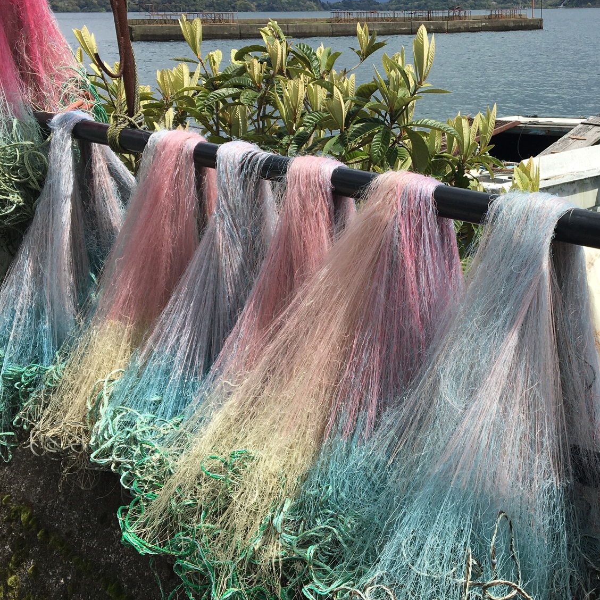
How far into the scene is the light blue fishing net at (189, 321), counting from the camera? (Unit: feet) Roughly 7.4 feet
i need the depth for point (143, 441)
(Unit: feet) Roughly 6.9 feet
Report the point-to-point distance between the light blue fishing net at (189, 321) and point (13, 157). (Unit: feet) Roughly 2.2 feet
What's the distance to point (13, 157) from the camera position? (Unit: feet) Roughly 8.5 feet
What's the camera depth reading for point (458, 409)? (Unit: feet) Roughly 5.9 feet
